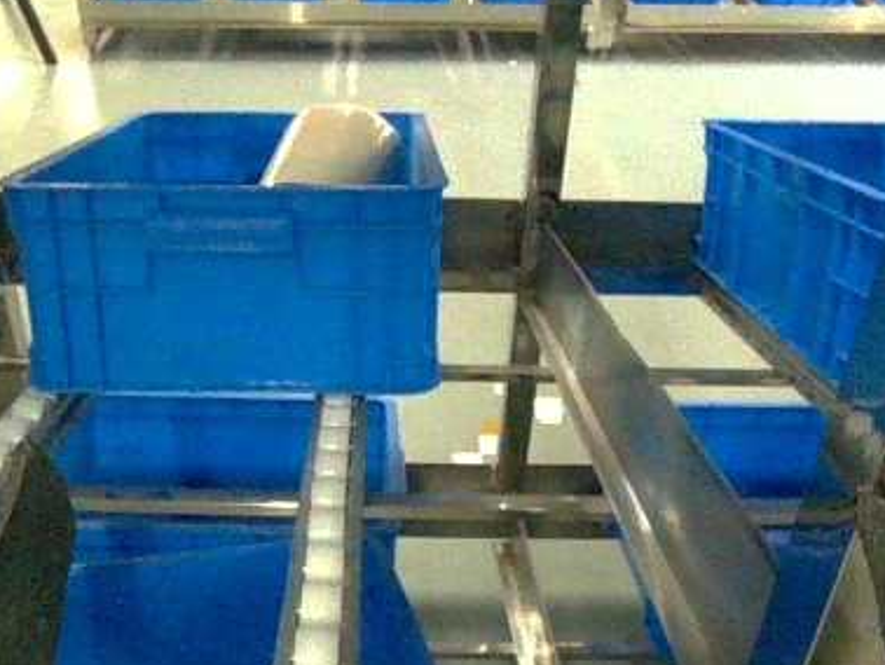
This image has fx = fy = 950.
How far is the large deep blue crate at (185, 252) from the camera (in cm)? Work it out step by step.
True span ≈ 30.2 cm
Endpoints: (22, 252), (438, 252)
Span in the image = 438 - 22 = 416 px
Depth = focal length · true span / span in the image = 950 · 30.2 / 416 = 69.0 cm
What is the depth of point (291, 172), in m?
0.94
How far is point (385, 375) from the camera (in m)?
0.72
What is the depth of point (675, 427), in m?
0.60
